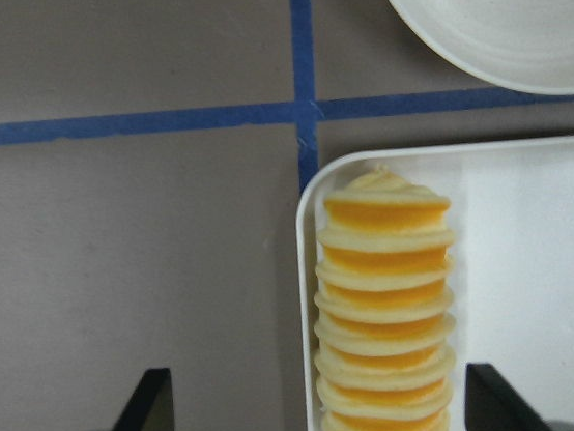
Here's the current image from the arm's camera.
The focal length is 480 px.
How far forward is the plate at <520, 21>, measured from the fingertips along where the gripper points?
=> 8.0 centimetres ahead.
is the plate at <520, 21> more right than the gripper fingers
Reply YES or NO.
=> YES
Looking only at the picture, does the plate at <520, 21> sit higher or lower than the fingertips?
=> In the picture, the plate at <520, 21> appears higher than the fingertips.
